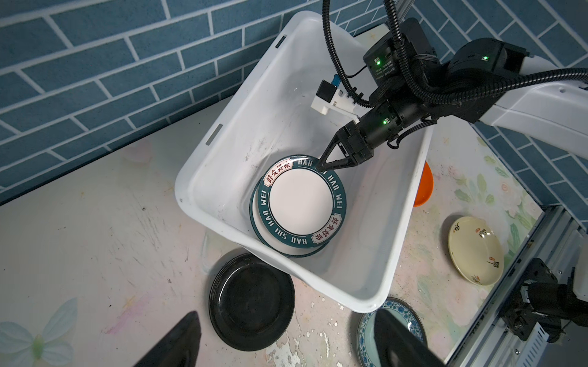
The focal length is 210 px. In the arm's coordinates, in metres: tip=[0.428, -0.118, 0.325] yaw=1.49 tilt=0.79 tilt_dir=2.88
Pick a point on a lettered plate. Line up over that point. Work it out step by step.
Lettered plate: at (299, 203)
Going straight down, the gripper lands at: (252, 284)
Offset right in the image ≈ 0.087 m
Offset up in the image ≈ 0.143 m
Image right, in the arm's axes = (cos(yaw), sin(yaw)) = (cos(1.49), sin(1.49)) = (0.081, 0.997)
Image up, in the arm's axes = (-sin(yaw), cos(yaw)) = (-0.997, 0.081)
Move = offset right · image right + offset up · image up = 0.087 · (0.081, 0.997) + 0.143 · (-0.997, 0.081) = (-0.136, 0.098) m
Target = tip + move = (0.428, -0.118) + (-0.136, 0.098) = (0.292, -0.020) m
Length of the move = √((-0.136)² + 0.098²) = 0.168 m
Lined up before the move (within 0.02 m)? 0.168 ≥ 0.02, so no
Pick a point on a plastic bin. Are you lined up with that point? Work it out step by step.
Plastic bin: at (229, 121)
Going straight down, the gripper lands at: (252, 284)
Offset right in the image ≈ -0.050 m
Offset up in the image ≈ 0.213 m
Image right, in the arm's axes = (cos(yaw), sin(yaw)) = (cos(1.49), sin(1.49)) = (0.081, 0.997)
Image up, in the arm's axes = (-sin(yaw), cos(yaw)) = (-0.997, 0.081)
Move = offset right · image right + offset up · image up = -0.050 · (0.081, 0.997) + 0.213 · (-0.997, 0.081) = (-0.216, -0.033) m
Target = tip + move = (0.428, -0.118) + (-0.216, -0.033) = (0.212, -0.151) m
Length of the move = √((-0.216)² + (-0.033)²) = 0.219 m
Lined up (within 0.02 m)? 0.219 ≥ 0.02, so no
